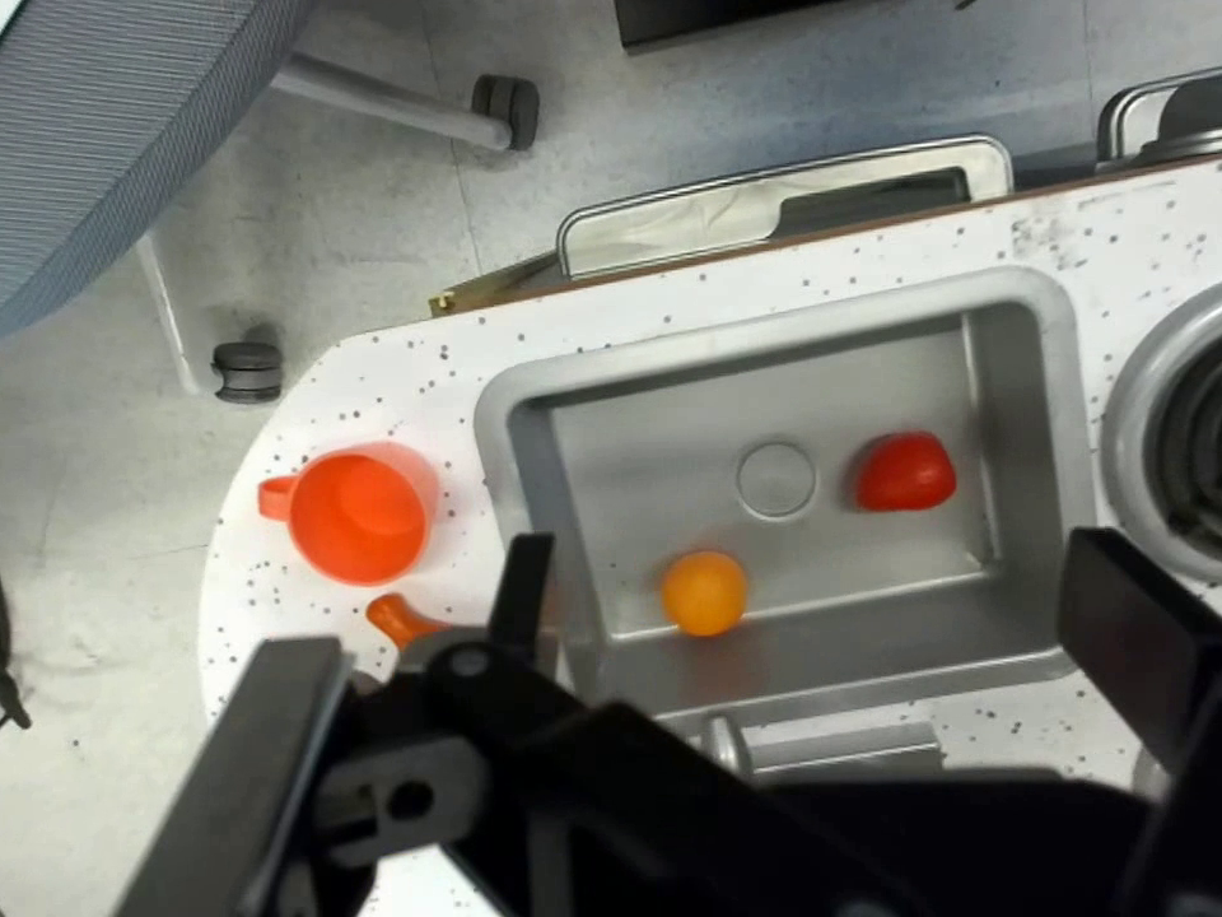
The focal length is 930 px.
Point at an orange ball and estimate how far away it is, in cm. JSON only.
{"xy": [704, 592], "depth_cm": 43.9}
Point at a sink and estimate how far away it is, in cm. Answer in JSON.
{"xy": [783, 335], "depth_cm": 36.3}
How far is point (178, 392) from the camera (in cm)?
96.5
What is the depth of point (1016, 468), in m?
0.410
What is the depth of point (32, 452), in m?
0.988
